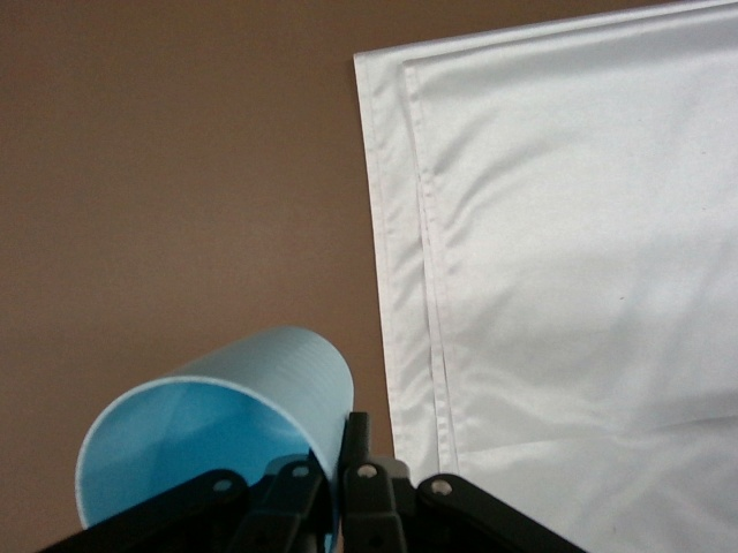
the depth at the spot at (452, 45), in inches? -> Around 15.4 inches.
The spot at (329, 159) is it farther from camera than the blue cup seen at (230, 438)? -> Yes.
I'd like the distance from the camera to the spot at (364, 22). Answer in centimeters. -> The depth is 40.0 centimeters.
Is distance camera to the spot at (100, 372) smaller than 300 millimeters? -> No.
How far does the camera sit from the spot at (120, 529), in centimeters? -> Close to 9.3 centimeters.
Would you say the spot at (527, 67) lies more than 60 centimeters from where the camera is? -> No.
